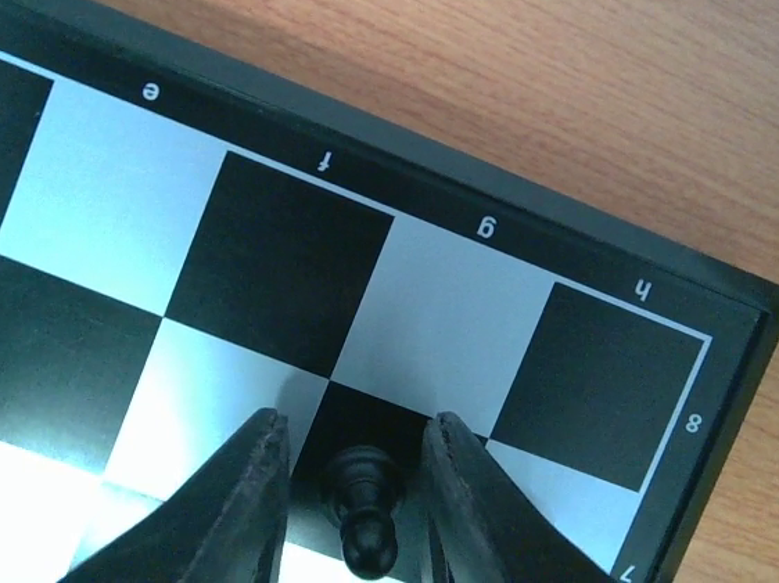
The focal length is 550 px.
Operator: What distance separates the board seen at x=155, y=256 from the camera?
1: 0.095 m
2: 0.010 m
3: 0.045 m
4: 0.021 m
Robot: 1
Operator: The board, left of the hand or right of it?
1: left
2: right
Robot: 1
Operator: Where is the board vertically relative to where my hand is pointing, in the wrist camera image?
1: 0.028 m up
2: 0.028 m down
Robot: 1
